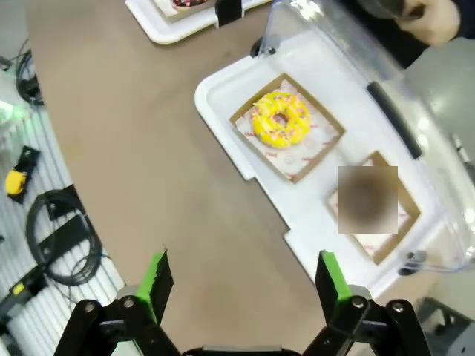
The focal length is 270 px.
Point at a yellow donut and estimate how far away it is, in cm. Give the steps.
Location: (279, 135)
Opposite edges: (271, 92), (289, 146)
Size in the image = sqrt((289 - 271)^2 + (146 - 92)^2) = 57 px
True size: about 9.0 cm
Distance = focal length * true size / size in the image = 270 * 9.0 / 57 = 42.6 cm
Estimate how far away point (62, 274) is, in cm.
51.8
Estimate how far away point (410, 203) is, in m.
0.397
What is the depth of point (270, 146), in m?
0.418
